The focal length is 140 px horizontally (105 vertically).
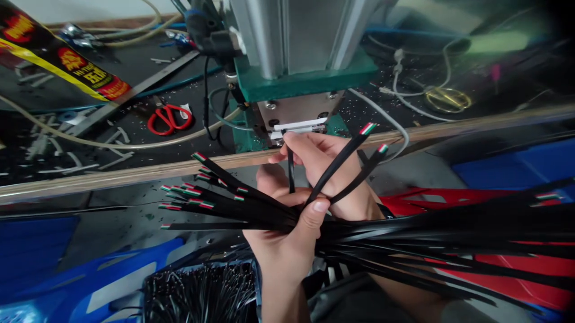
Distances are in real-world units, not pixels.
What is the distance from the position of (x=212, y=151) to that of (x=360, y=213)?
0.763ft

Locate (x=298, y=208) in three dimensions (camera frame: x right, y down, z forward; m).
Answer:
(0.012, 0.060, 0.132)

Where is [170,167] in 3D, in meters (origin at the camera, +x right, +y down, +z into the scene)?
(-0.164, 0.014, 0.202)

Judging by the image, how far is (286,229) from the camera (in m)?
0.130

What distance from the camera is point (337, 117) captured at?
237 millimetres

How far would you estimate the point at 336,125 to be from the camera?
231 millimetres

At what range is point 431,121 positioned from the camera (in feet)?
0.826

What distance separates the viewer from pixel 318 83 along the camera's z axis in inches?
3.25

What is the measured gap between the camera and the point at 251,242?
132 millimetres

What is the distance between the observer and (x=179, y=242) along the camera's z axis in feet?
2.574

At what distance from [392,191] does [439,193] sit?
208 millimetres

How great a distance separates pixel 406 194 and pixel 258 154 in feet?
3.015

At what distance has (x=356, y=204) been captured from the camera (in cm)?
12.8

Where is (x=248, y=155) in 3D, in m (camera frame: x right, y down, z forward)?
(-0.053, -0.010, 0.207)

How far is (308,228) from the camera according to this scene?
12.4 cm
